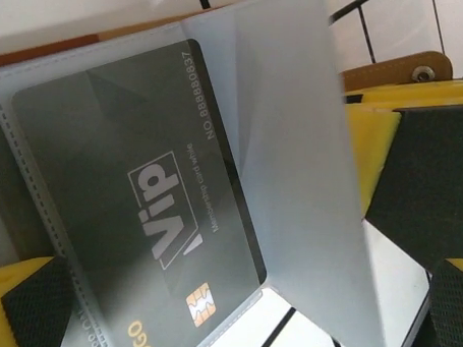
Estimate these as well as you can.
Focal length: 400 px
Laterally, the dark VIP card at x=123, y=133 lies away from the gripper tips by 0.033 metres to the left.
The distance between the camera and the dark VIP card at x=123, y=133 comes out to 0.104 metres.
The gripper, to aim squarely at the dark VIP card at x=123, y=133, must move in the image up.
